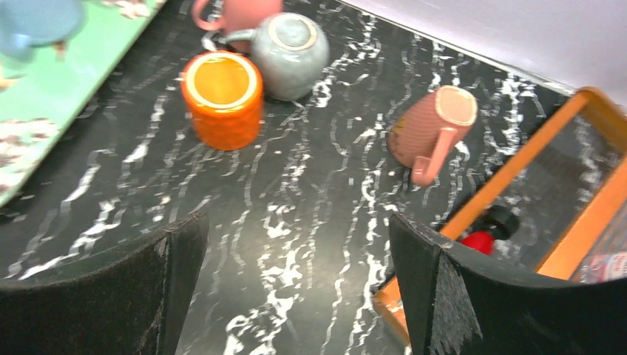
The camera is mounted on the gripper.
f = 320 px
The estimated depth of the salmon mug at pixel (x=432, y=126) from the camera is 367 mm.
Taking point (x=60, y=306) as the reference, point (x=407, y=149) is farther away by 354 mm.
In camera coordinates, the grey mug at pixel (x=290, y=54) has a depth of 367 mm.
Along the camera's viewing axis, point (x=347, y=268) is 385 mm out.
